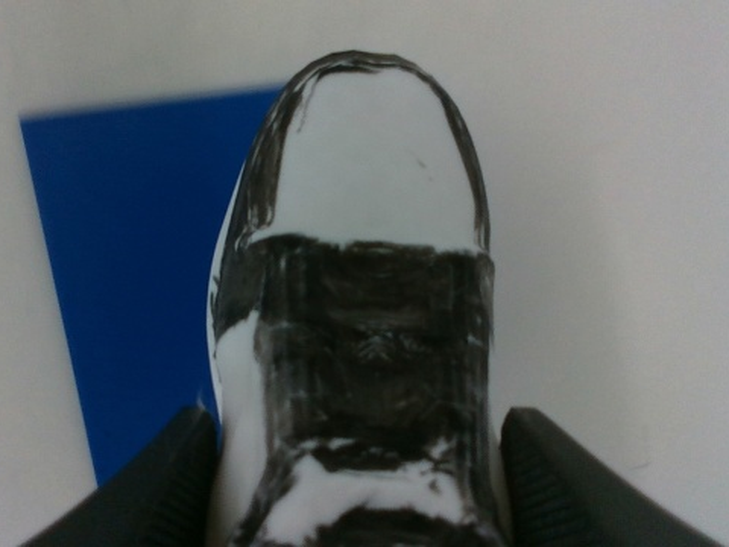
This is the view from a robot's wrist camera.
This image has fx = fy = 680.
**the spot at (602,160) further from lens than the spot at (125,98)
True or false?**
True

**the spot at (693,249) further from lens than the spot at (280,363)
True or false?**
True

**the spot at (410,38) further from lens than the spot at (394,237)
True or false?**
True

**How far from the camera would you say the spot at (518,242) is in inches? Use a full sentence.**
The camera sees the spot at (518,242) at a depth of 9.3 in.

